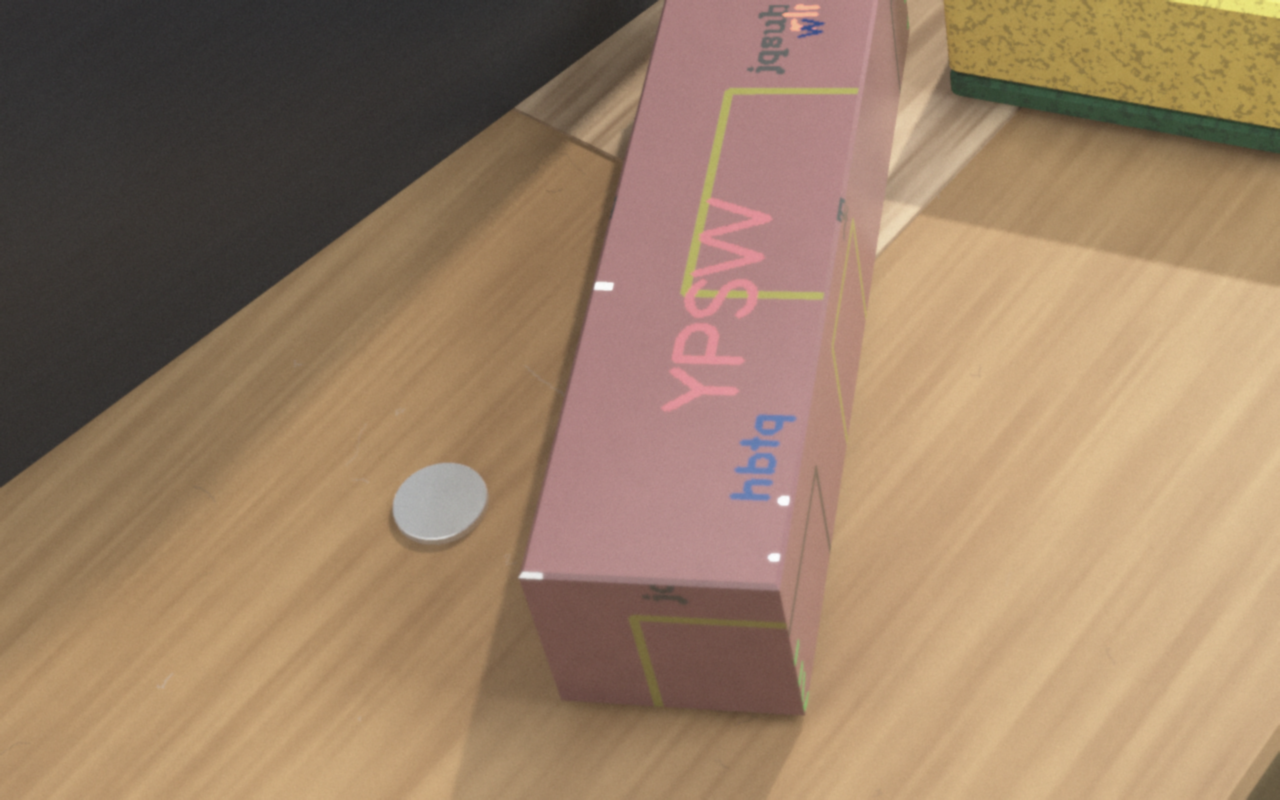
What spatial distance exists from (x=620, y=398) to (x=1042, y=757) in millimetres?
94

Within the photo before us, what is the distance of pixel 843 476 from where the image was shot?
0.44m

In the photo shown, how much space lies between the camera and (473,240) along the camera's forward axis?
0.49 meters

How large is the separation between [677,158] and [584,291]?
0.05 metres

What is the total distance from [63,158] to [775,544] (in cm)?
15.9

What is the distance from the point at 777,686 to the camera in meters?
0.40

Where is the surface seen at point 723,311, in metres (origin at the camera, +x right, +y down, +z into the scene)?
(0.015, -0.016, 0.415)

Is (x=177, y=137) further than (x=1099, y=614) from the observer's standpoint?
Yes

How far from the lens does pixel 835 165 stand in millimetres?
434

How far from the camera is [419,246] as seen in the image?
0.50 meters

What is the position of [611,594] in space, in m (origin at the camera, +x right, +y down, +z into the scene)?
(-0.005, 0.032, 0.384)

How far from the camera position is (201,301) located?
48.2 cm

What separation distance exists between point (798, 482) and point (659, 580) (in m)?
0.03

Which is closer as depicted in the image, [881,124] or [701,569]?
[701,569]

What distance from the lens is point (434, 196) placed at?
0.51 metres

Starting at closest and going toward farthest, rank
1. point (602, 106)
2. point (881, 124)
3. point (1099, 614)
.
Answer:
point (1099, 614) → point (881, 124) → point (602, 106)

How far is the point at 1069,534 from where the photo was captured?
42.0cm
